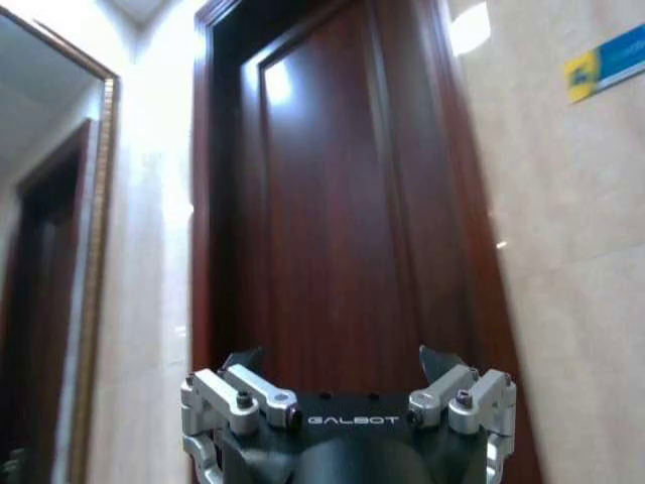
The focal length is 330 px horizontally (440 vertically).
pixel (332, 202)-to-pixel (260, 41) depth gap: 26.8 cm
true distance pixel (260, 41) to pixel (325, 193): 52.9 cm
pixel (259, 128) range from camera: 102.3 cm
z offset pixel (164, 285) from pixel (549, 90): 43.7 cm
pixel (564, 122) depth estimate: 53.9 cm
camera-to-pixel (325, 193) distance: 85.0 cm
